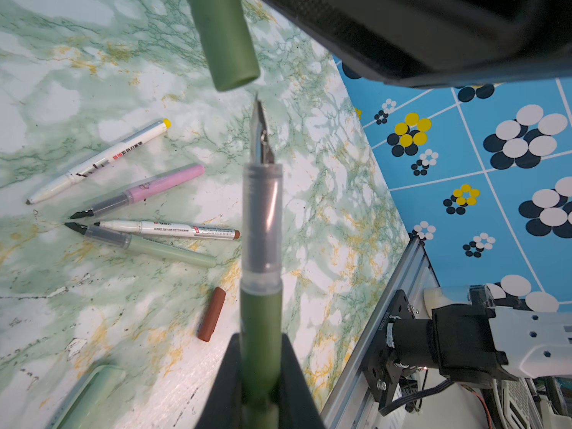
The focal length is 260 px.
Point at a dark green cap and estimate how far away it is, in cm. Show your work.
Pixel: (224, 37)
Opposite edges: (199, 39), (246, 24)
Size in the image = sqrt((246 - 199)^2 + (39 - 24)^2) = 49 px
Physical size ≈ 1.2 cm
Distance from the camera = focal length * physical size / size in the image = 260 * 1.2 / 49 = 6.4 cm
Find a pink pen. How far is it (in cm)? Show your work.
Pixel: (148, 187)
Opposite edges: (76, 218), (201, 165)
Size in the image = sqrt((201 - 76)^2 + (218 - 165)^2) = 136 px
Physical size ≈ 11.7 cm
Distance from the camera = focal length * physical size / size in the image = 260 * 11.7 / 136 = 22.4 cm
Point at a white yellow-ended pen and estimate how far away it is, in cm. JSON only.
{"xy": [101, 161], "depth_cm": 20.3}
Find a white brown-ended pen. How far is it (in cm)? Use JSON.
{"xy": [173, 229], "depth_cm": 22.7}
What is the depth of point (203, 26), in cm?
6.2
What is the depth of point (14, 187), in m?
0.17
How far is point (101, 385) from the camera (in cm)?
16.6
